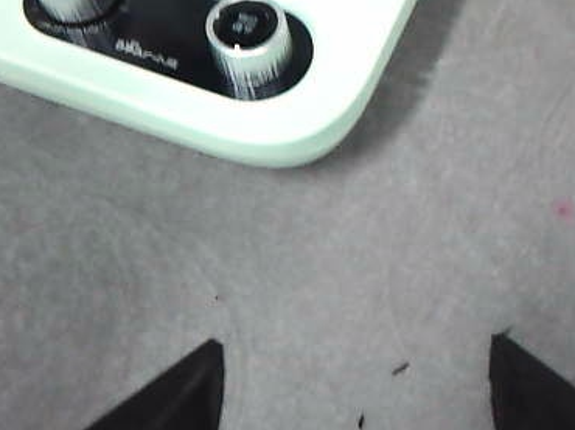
From where the picture was taken, the surface at (336,221) is about thirty-three centimetres away.
From where the picture was taken, the surface at (429,416) is about twenty-nine centimetres away.
Measured from the camera, the surface at (300,278) is thirty-two centimetres away.
